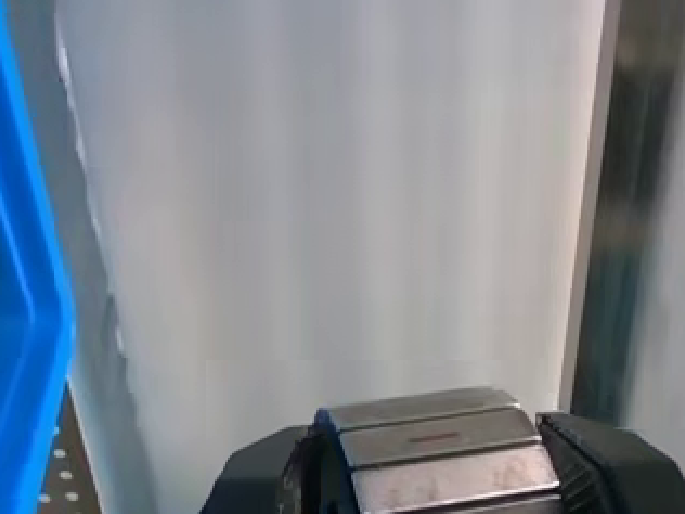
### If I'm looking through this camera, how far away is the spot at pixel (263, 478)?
The depth is 84 millimeters.

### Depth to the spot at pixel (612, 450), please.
84 millimeters, roughly.

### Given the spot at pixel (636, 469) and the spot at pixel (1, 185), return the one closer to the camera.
The spot at pixel (636, 469) is closest.

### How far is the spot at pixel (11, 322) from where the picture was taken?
The depth is 298 millimeters.

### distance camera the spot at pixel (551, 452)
Roughly 91 millimeters from the viewpoint.

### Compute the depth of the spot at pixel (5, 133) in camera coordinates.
272 millimeters or so.

